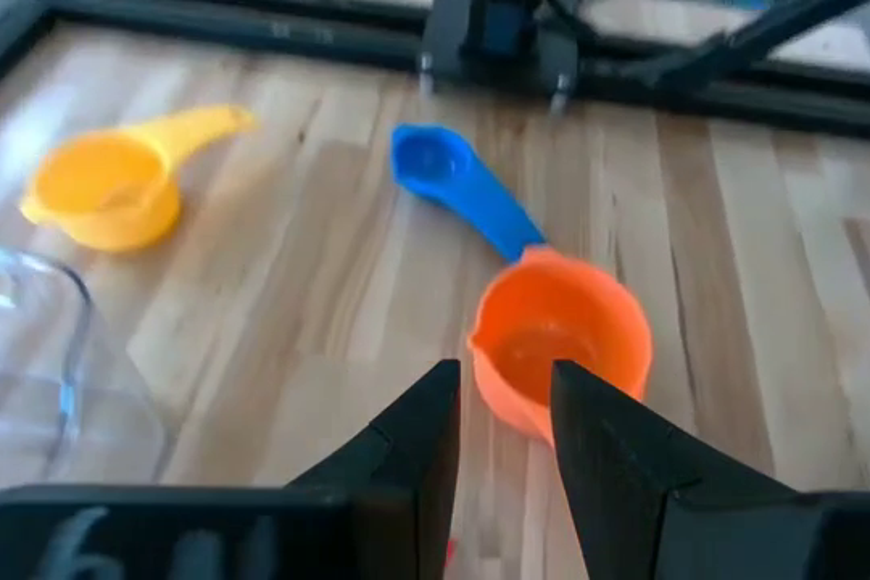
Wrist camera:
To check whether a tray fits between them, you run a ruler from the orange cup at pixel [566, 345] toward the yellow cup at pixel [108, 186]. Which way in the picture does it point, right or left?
Left.
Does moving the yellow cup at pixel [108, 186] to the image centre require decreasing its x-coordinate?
No.
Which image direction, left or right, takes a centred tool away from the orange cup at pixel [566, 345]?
Left.
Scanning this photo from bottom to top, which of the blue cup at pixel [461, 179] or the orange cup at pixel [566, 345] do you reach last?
The blue cup.
